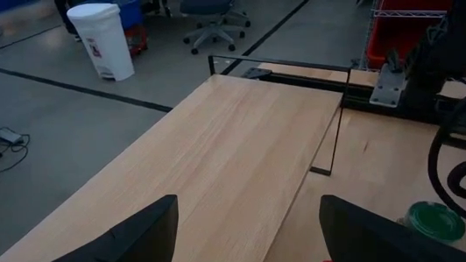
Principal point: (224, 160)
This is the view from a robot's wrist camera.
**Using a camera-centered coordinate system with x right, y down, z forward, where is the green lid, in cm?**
(19.3, 5.4, 26.4)

